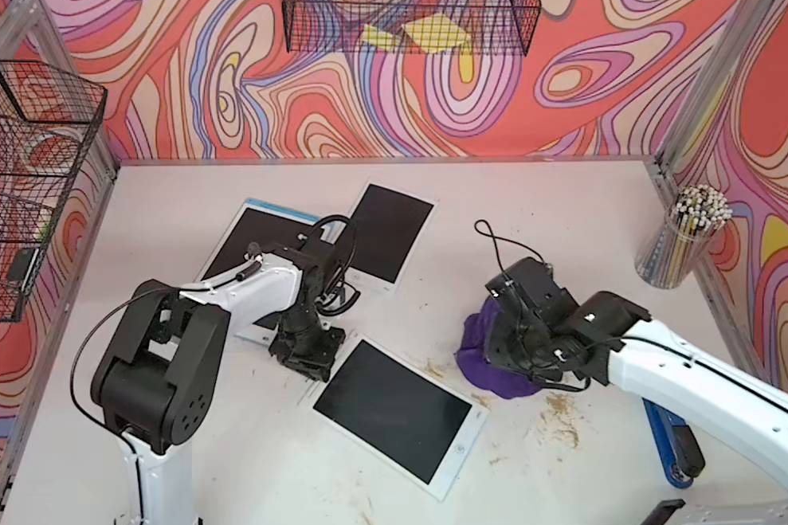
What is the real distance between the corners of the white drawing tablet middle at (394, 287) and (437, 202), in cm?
20.8
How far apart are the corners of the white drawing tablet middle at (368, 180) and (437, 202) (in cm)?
14.4
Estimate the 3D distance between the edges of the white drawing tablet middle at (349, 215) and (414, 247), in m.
0.139
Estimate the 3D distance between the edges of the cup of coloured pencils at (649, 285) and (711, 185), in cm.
20.3
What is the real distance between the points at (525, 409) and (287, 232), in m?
0.523
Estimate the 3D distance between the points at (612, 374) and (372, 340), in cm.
46.4
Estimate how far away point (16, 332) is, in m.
0.926
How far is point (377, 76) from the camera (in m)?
1.123
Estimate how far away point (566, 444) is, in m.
0.862
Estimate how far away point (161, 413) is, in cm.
50.3
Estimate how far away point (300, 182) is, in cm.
126.2
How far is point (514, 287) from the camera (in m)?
0.636
